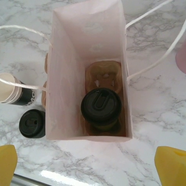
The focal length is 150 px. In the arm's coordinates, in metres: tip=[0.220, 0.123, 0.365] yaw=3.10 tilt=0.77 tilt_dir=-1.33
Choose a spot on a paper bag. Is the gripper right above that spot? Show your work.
Paper bag: pixel (88, 42)
Spot straight below the gripper: (119, 144)
Offset right in the picture ~ -0.044 m
Offset up in the picture ~ 0.221 m
Picture right, in the arm's axes = (cos(yaw), sin(yaw)) = (cos(3.10), sin(3.10)) = (-0.999, 0.042)
Picture up, in the arm's axes = (-sin(yaw), cos(yaw)) = (-0.042, -0.999)
Move = offset right * picture right + offset up * picture up = -0.044 * (-0.999, 0.042) + 0.221 * (-0.042, -0.999) = (0.035, -0.223) m
New position = tip + move = (0.220, 0.123) + (0.035, -0.223) = (0.255, -0.100) m
Distance to move = sqrt(0.035**2 + (-0.223)**2) = 0.226 m
Lined up (within 0.02 m)? 0.226 >= 0.02, so no
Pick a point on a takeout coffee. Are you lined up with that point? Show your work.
Takeout coffee: pixel (101, 106)
Spot straight below the gripper: (119, 144)
Offset right in the picture ~ -0.023 m
Offset up in the picture ~ 0.078 m
Picture right, in the arm's axes = (cos(yaw), sin(yaw)) = (cos(3.10), sin(3.10)) = (-0.999, 0.042)
Picture up, in the arm's axes = (-sin(yaw), cos(yaw)) = (-0.042, -0.999)
Move = offset right * picture right + offset up * picture up = -0.023 * (-0.999, 0.042) + 0.078 * (-0.042, -0.999) = (0.020, -0.079) m
New position = tip + move = (0.220, 0.123) + (0.020, -0.079) = (0.240, 0.044) m
Distance to move = sqrt(0.020**2 + (-0.079)**2) = 0.081 m
Lined up (within 0.02 m)? 0.081 >= 0.02, so no
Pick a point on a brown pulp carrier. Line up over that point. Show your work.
Brown pulp carrier: pixel (103, 75)
Spot straight below the gripper: (119, 144)
Offset right in the picture ~ -0.034 m
Offset up in the picture ~ 0.204 m
Picture right, in the arm's axes = (cos(yaw), sin(yaw)) = (cos(3.10), sin(3.10)) = (-0.999, 0.042)
Picture up, in the arm's axes = (-sin(yaw), cos(yaw)) = (-0.042, -0.999)
Move = offset right * picture right + offset up * picture up = -0.034 * (-0.999, 0.042) + 0.204 * (-0.042, -0.999) = (0.025, -0.205) m
New position = tip + move = (0.220, 0.123) + (0.025, -0.205) = (0.245, -0.082) m
Distance to move = sqrt(0.025**2 + (-0.205)**2) = 0.207 m
Lined up before moving (within 0.02 m)? 0.207 >= 0.02, so no
